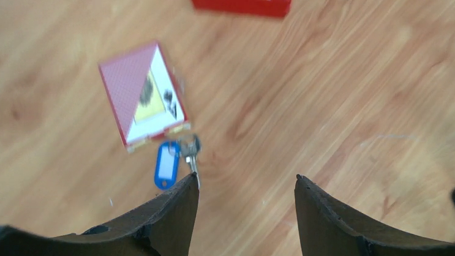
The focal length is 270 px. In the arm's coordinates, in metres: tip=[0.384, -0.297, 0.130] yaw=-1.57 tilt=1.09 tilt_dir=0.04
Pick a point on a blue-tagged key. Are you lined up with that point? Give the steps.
Blue-tagged key: pixel (165, 174)
Going straight down, the gripper lands at: (254, 189)
Error right in the image ≈ -0.086 m
Error up in the image ≈ 0.014 m
Image right, in the arm's axes = (cos(yaw), sin(yaw)) = (cos(-1.57), sin(-1.57)) = (0.001, -1.000)
Image up, in the arm's axes = (-sin(yaw), cos(yaw)) = (1.000, 0.001)
Move = error right × image right + error up × image up = -0.086 × (0.001, -1.000) + 0.014 × (1.000, 0.001) = (0.014, 0.086) m
Target = tip + move = (0.384, -0.297) + (0.014, 0.086) = (0.398, -0.211) m
Length of the move = √(0.014² + 0.086²) = 0.087 m
Lined up (within 0.02 m)? 0.087 ≥ 0.02, so no
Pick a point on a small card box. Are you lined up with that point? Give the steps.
Small card box: pixel (142, 89)
Going straight down, the gripper lands at: (254, 189)
Error right in the image ≈ -0.106 m
Error up in the image ≈ 0.093 m
Image right, in the arm's axes = (cos(yaw), sin(yaw)) = (cos(-1.57), sin(-1.57)) = (0.001, -1.000)
Image up, in the arm's axes = (-sin(yaw), cos(yaw)) = (1.000, 0.001)
Move = error right × image right + error up × image up = -0.106 × (0.001, -1.000) + 0.093 × (1.000, 0.001) = (0.093, 0.106) m
Target = tip + move = (0.384, -0.297) + (0.093, 0.106) = (0.477, -0.191) m
Length of the move = √(0.093² + 0.106²) = 0.141 m
Lined up (within 0.02 m)? 0.141 ≥ 0.02, so no
